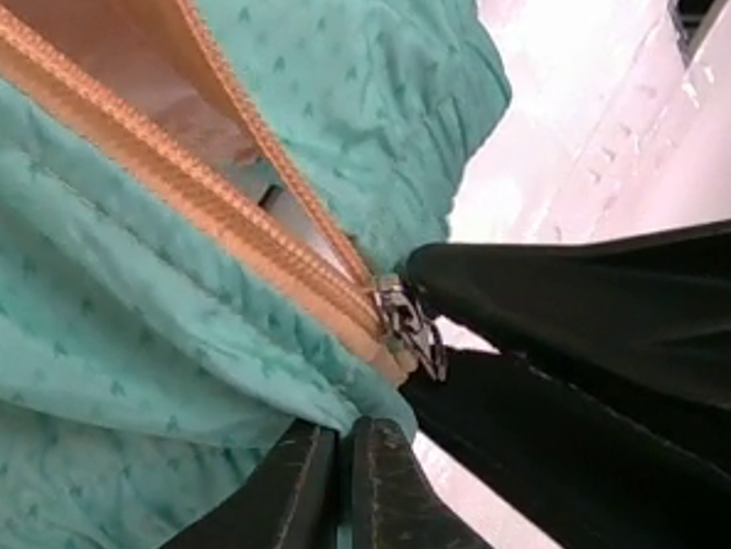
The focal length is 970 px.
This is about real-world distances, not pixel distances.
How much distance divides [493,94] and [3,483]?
4.48 inches

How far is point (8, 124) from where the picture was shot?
131mm

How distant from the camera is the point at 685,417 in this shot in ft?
0.418

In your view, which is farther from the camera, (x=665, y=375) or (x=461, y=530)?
(x=665, y=375)

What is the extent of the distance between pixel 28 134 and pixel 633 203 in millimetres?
275

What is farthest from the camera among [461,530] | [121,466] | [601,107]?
[601,107]

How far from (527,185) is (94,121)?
0.698ft

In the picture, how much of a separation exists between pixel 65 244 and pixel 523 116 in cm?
21.0

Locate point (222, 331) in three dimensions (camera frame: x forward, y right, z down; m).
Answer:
(0.136, -0.020, 0.008)

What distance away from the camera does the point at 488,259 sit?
149 mm

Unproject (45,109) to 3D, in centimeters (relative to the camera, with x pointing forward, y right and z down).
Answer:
(13.1, -4.3, -2.2)

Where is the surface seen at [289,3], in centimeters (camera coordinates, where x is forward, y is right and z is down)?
(16.3, -1.3, -4.5)

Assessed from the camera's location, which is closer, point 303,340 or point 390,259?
point 303,340

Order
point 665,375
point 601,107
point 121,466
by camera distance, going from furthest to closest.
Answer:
1. point 601,107
2. point 121,466
3. point 665,375

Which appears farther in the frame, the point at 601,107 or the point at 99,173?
the point at 601,107

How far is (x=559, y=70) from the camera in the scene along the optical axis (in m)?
0.324

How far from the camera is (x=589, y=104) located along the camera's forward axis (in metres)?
0.336

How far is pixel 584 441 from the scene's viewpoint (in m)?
0.149

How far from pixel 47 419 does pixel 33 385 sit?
1.5 centimetres

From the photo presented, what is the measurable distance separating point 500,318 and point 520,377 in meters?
0.019

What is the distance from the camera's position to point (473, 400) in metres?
0.153

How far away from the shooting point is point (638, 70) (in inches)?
13.86

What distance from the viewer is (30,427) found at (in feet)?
0.502
